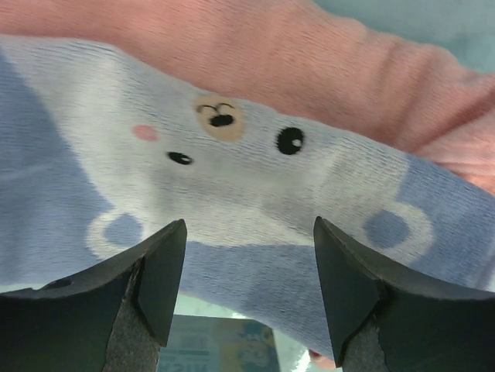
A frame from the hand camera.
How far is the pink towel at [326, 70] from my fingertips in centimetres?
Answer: 9 cm
